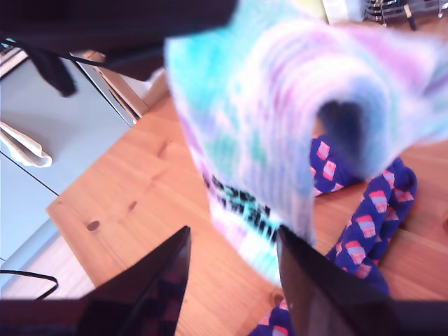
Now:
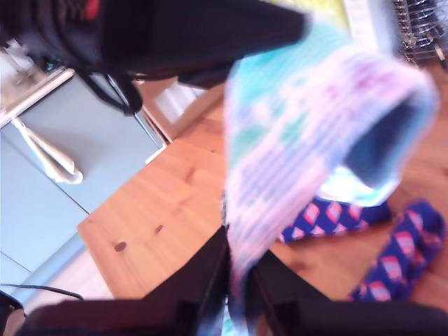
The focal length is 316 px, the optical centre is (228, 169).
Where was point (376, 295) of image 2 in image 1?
[352, 254]
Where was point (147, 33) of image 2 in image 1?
out of view
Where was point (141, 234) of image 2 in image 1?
[114, 212]
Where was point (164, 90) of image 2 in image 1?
hidden
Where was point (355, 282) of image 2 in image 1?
[333, 244]
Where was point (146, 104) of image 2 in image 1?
[112, 77]
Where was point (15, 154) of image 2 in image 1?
out of view
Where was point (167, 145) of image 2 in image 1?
[137, 121]
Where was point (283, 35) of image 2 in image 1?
moved
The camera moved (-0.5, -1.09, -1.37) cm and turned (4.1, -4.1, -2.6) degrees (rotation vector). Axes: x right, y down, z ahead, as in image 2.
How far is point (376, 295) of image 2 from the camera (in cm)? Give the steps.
Same point in image 1: (352, 254)
Lens distortion: small
With the camera's turn undone = (352, 254) rotated by (-4.1, 4.1, 2.6) degrees = (377, 288)
Parallax in y = 288 - 295 = -7 px, too small to triangulate
Depth ~ 29.8 cm
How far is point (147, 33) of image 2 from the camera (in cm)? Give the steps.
Same point in image 1: out of view, so can't triangulate
Depth ~ 13.2 cm
